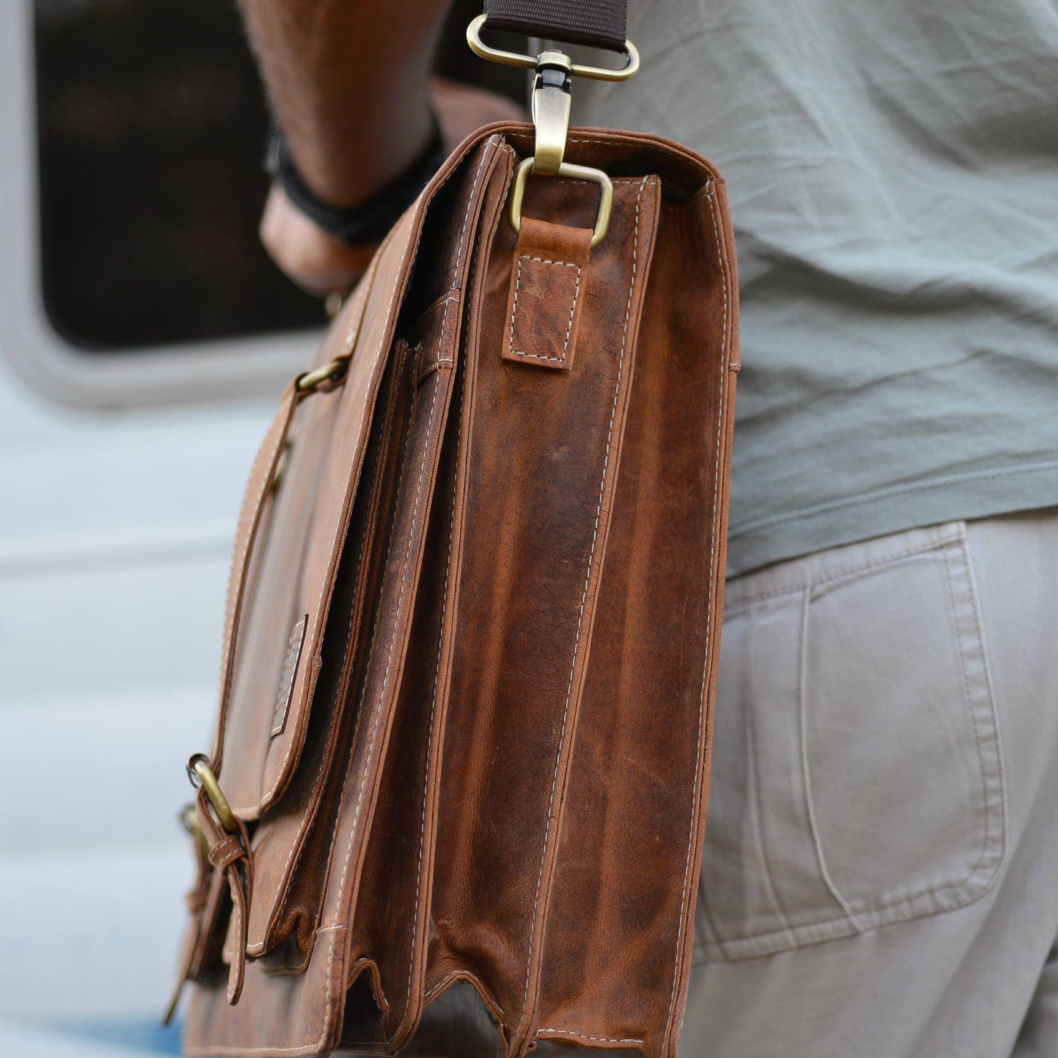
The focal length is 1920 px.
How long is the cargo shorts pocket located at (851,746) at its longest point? 13.0 centimetres.
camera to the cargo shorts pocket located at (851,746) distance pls 59.7 centimetres.
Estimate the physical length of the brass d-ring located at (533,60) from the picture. 5.1 centimetres.
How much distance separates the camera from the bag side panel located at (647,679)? 58.0 centimetres.
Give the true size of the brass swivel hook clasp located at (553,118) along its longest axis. 7.4 centimetres.
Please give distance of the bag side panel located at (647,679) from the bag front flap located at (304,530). 13.2 centimetres.
